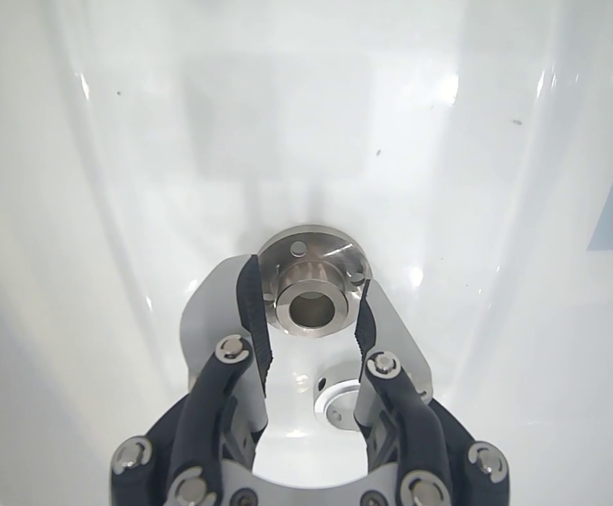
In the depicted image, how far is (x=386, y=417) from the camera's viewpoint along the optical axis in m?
0.073

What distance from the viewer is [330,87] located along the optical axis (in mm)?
114

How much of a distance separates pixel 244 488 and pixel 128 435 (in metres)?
0.191

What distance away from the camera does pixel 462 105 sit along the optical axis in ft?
0.384

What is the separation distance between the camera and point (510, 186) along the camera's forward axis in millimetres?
129

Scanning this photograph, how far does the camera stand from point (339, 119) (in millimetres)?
118

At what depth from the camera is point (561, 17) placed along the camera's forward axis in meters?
0.105

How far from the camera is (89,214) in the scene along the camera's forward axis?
0.431 ft

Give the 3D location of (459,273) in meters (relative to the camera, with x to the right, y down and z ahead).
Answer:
(0.073, 0.010, 0.146)

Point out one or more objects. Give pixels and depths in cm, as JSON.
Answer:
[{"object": "flanged steel hub", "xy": [294, 286], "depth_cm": 12.4}, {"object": "silver collar", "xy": [338, 400], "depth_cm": 17.3}]

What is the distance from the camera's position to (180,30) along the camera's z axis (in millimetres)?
107

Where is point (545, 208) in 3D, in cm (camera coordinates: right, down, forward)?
(10.5, -2.0, 13.4)

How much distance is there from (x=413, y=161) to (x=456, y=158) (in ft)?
0.055

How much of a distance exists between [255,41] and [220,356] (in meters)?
0.102

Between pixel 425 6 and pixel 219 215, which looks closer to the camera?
pixel 425 6

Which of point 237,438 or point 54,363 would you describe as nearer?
point 237,438

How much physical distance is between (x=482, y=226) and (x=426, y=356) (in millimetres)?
78
